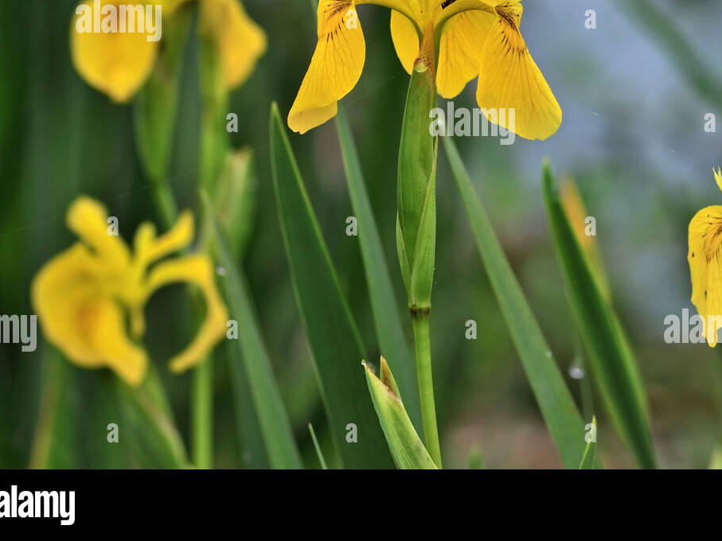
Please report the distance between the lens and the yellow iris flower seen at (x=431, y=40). Approximately 395mm
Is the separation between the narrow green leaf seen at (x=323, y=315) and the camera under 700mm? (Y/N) Y
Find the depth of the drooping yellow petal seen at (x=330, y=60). Approximately 392mm
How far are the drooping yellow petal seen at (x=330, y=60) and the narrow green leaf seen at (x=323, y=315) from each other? Approximately 104mm
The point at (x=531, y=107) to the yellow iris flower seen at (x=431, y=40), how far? Approximately 41mm
